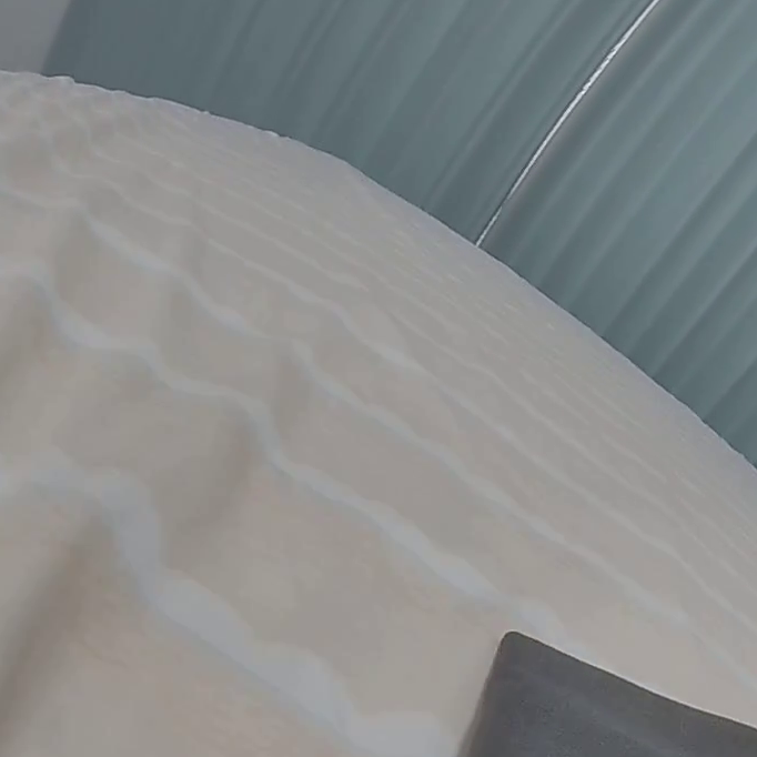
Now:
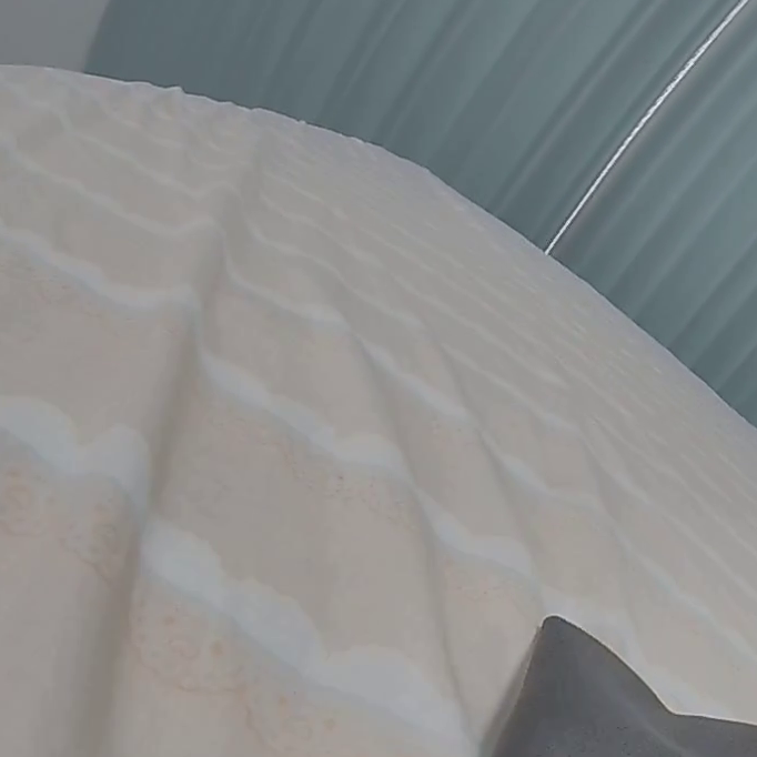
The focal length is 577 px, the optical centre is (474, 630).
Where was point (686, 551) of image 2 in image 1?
[454, 407]
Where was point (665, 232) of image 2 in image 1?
[598, 215]
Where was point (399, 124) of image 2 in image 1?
[337, 118]
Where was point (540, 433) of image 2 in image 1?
[286, 293]
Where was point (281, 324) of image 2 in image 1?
[15, 198]
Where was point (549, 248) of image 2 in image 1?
[484, 234]
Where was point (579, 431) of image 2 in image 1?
[355, 306]
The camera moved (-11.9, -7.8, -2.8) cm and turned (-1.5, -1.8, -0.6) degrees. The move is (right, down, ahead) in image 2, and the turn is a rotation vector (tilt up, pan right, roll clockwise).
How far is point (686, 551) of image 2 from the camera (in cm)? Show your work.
Same point in image 1: (454, 407)
Lens distortion: too large to triangulate
Depth by eye ~ 31.0 cm
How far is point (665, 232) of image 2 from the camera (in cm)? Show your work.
Same point in image 1: (598, 215)
Lens distortion: too large to triangulate
Depth by eye ~ 125.3 cm
